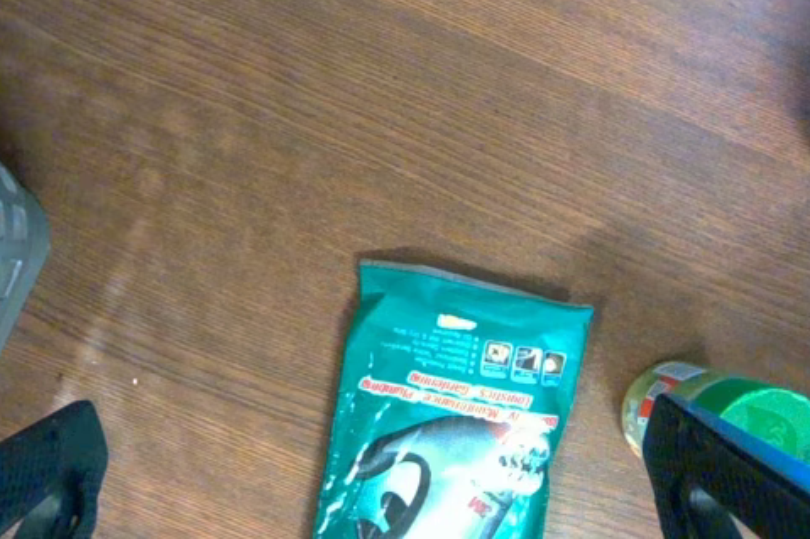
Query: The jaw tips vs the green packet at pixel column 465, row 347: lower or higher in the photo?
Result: lower
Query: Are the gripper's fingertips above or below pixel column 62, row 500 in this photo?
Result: above
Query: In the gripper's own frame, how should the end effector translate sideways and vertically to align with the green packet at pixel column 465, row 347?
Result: 0.05 metres to the right; 0.12 metres down
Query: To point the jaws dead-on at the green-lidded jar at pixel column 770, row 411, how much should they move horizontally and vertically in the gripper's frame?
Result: 0.19 metres to the right; 0.12 metres down
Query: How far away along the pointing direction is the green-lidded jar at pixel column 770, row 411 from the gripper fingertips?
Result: approximately 0.12 metres
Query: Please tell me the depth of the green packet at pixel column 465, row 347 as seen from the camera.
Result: approximately 0.31 metres
